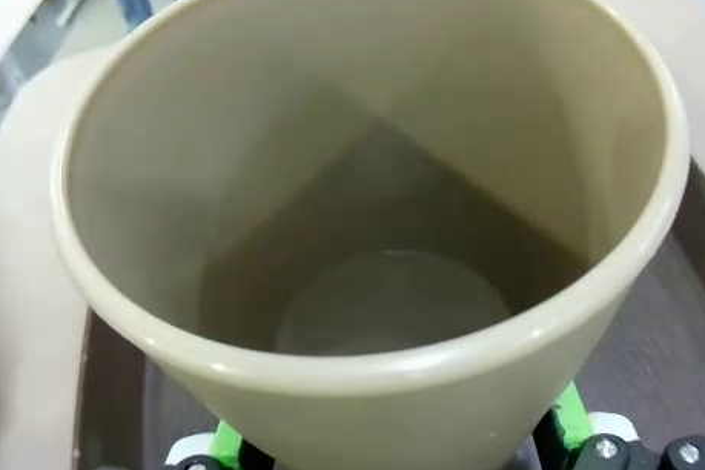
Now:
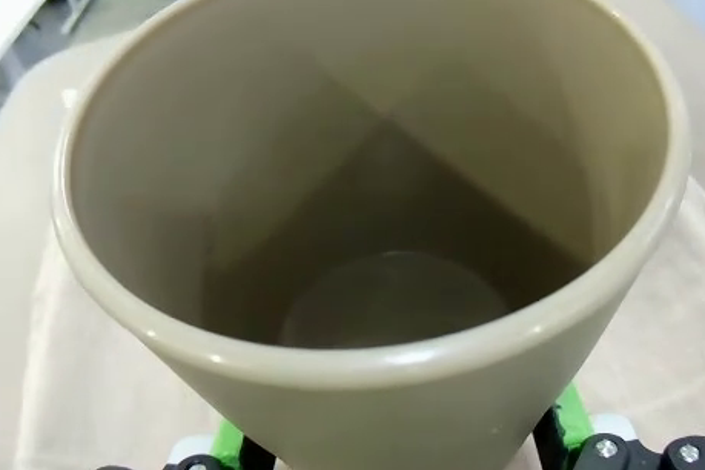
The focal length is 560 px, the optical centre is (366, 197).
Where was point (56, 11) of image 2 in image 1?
[51, 4]
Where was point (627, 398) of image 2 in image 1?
out of view
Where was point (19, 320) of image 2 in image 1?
[35, 379]
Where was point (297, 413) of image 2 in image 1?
on the gripper
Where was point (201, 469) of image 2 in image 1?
on the gripper
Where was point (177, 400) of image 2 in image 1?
out of view
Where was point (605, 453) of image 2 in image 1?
on the gripper
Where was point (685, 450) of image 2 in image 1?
on the gripper
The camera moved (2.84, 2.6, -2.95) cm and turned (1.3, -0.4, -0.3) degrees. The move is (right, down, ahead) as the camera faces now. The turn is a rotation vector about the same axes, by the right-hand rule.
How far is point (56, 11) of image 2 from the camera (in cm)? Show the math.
Same point in image 1: (51, 4)
Lens distortion: too large to triangulate
Depth by eye: about 304.6 cm
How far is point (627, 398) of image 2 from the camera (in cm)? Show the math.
Same point in image 1: out of view, so can't triangulate
Depth by eye: about 18.6 cm
